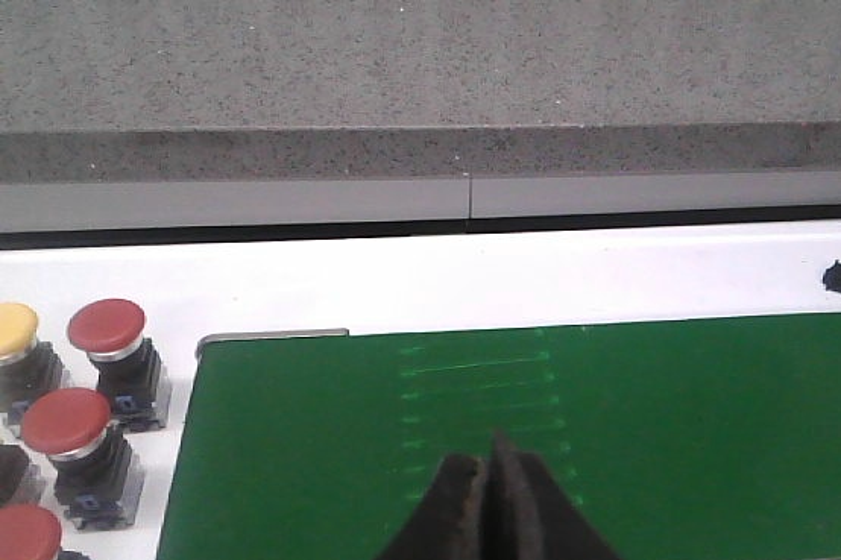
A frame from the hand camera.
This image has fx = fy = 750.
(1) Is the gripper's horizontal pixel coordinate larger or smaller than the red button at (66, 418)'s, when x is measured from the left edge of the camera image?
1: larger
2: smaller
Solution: 1
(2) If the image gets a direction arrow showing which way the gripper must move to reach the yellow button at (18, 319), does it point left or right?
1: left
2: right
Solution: 1
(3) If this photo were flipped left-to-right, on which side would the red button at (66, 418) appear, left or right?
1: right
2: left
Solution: 1
